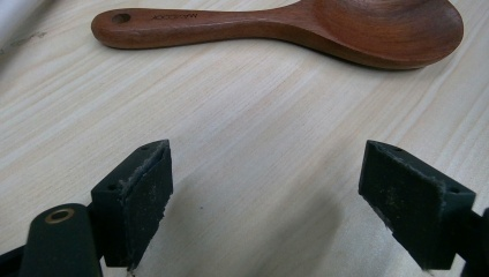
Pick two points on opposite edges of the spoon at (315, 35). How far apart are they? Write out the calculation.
Actual span ≈ 20.9 cm
Edge pixels: (93, 35), (463, 35)
Span in pixels = 463 - 93 = 370 px
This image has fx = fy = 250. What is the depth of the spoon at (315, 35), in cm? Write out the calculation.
Distance from the camera = focal length × actual span / span in pixels = 250 × 20.9 / 370 = 14.1 cm
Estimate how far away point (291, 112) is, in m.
0.132
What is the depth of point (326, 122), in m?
0.130
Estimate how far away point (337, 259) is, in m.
0.102
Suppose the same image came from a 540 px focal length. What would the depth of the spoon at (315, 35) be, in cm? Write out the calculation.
Distance from the camera = focal length × actual span / span in pixels = 540 × 20.9 / 370 = 30.5 cm
